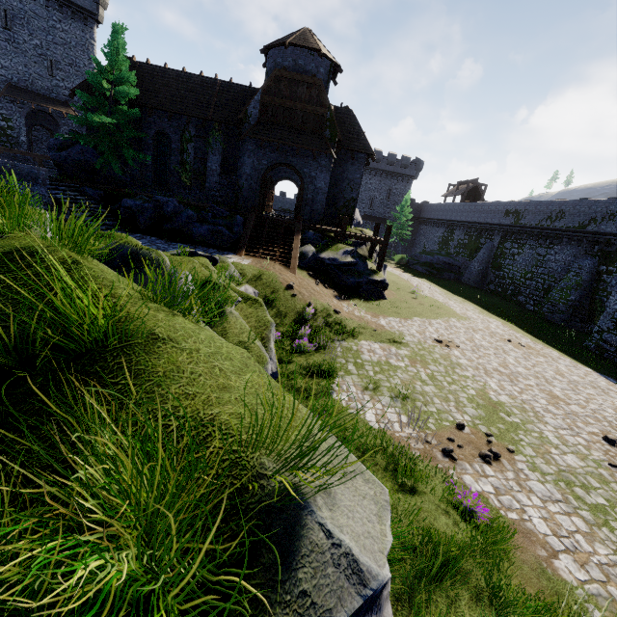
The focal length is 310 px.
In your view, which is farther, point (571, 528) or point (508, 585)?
point (571, 528)

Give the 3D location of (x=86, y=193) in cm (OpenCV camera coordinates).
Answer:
(-1306, -677, 1812)

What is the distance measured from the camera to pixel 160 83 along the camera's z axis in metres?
22.7

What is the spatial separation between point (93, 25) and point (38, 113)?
10810mm

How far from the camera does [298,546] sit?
186 cm

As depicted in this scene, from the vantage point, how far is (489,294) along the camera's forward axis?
3384 centimetres

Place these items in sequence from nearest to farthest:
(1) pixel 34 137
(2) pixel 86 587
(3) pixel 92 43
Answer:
(2) pixel 86 587 < (3) pixel 92 43 < (1) pixel 34 137

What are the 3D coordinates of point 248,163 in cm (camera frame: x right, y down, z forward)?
(-415, -1000, 2127)

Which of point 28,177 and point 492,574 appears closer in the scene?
point 492,574

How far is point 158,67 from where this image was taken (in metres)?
23.0

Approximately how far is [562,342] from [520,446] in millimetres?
16896

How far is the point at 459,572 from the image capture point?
4.18 meters

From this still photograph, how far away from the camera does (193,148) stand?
76.6 ft

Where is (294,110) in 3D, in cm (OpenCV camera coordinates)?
(-93, -1316, 2050)

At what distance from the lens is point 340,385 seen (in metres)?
9.72

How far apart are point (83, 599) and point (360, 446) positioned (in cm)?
665

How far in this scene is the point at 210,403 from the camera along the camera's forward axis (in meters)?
2.49

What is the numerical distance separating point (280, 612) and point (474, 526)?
5534mm

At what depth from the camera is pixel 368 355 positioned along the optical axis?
12227mm

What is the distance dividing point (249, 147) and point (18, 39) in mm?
27895

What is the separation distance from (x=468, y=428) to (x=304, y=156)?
19.4 meters

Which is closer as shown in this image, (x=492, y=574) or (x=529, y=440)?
(x=492, y=574)

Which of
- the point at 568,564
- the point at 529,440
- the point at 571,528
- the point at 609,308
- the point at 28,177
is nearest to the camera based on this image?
the point at 568,564
